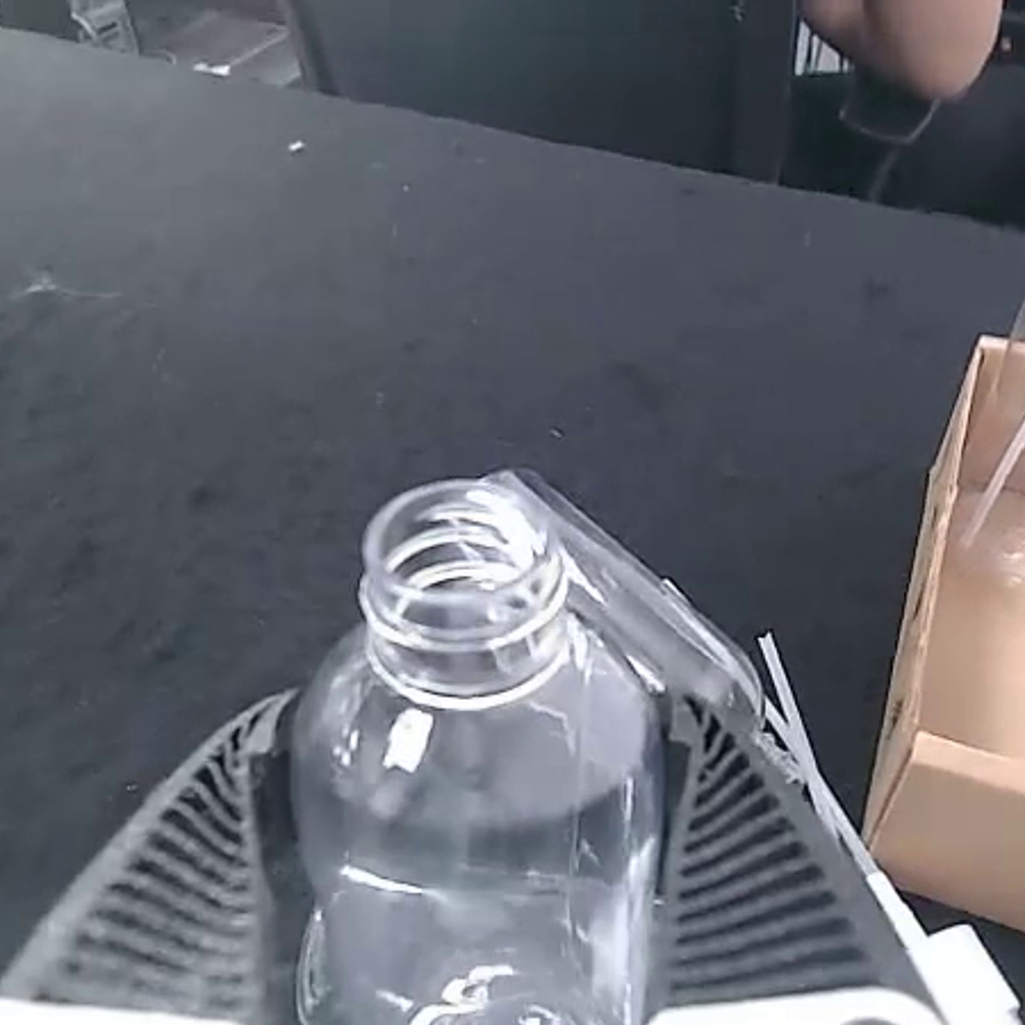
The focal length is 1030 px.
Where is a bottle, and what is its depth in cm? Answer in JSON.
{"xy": [477, 745], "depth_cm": 10.6}
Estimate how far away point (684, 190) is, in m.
0.532
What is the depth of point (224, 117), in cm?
60.7
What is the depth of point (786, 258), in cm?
48.6
